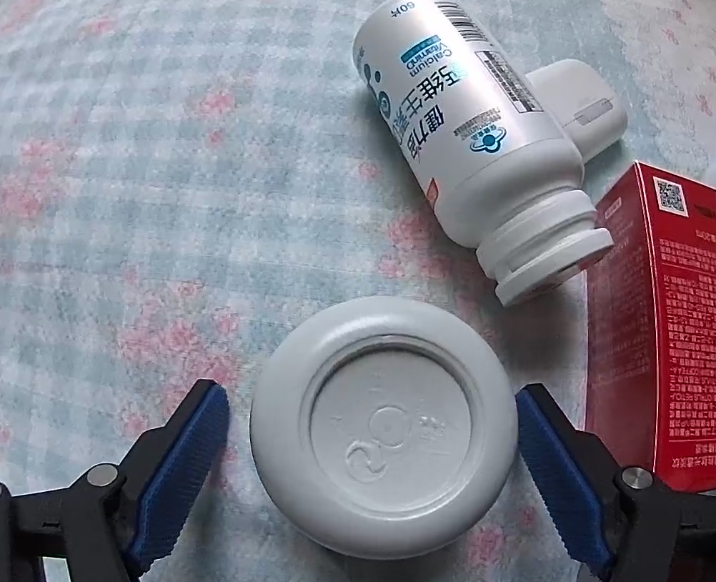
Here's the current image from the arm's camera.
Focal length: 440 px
Given the small white jar at (x=383, y=429) and pixel (x=484, y=2), return the one farther from the camera. Answer in JSON.
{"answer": "pixel (x=484, y=2)"}
The red carton at (x=669, y=329) — depth (cm)? Answer in JSON.
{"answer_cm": 10.0}
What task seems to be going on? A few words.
Grasping a round white container
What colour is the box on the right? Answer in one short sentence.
The box is red.
Depth reading at pixel (x=19, y=87) (cm)? Answer in JSON.
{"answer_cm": 15.2}
Pixel (x=23, y=210) farther than the white pill bottle at (x=472, y=136) by (cm)? Answer in JSON.
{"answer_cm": 2.3}
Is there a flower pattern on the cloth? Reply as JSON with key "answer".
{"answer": "yes"}
